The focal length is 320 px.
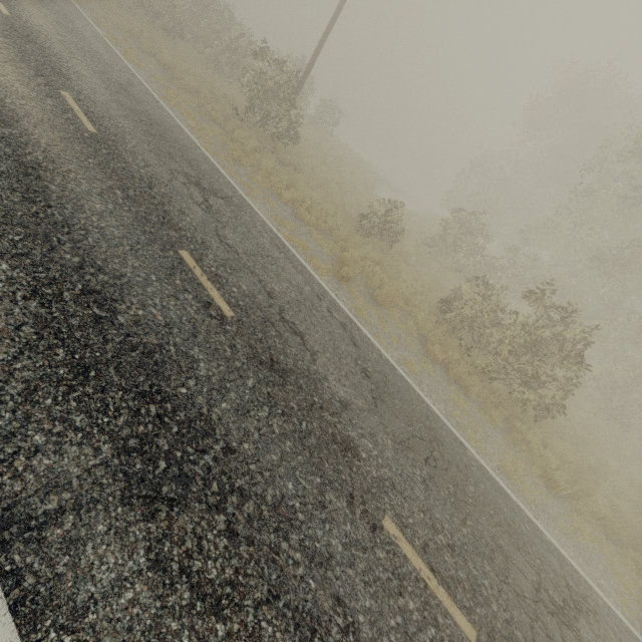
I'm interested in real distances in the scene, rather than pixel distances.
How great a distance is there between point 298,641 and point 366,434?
2932 mm

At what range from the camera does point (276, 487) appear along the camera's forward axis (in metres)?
4.14

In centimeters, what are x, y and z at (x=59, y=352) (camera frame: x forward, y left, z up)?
(384, 312, -38)

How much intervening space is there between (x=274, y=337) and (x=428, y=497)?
389cm

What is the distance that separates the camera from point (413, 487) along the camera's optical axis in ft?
17.9

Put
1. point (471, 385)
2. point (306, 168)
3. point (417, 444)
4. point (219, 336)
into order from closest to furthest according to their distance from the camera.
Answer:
point (219, 336)
point (417, 444)
point (471, 385)
point (306, 168)

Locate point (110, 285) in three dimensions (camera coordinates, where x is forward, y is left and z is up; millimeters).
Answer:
(4844, 3171, 537)

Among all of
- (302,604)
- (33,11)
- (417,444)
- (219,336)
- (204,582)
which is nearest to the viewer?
(204,582)

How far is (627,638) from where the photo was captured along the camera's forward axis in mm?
5996

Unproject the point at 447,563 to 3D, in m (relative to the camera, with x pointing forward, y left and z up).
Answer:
(4.79, -1.89, -3.62)

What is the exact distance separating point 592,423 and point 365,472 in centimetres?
1379

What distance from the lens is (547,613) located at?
5.23m

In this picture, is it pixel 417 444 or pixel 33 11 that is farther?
pixel 33 11

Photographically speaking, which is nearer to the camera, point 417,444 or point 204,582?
point 204,582

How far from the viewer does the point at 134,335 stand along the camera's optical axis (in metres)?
4.50

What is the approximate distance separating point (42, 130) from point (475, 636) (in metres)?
11.3

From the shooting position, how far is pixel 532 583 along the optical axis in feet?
18.1

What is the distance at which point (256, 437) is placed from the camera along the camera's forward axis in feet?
14.6

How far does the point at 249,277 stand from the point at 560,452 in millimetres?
10733

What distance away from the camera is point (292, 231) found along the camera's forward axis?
10625 mm

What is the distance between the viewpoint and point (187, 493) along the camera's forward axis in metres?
3.56

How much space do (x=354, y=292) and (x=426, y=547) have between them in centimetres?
674
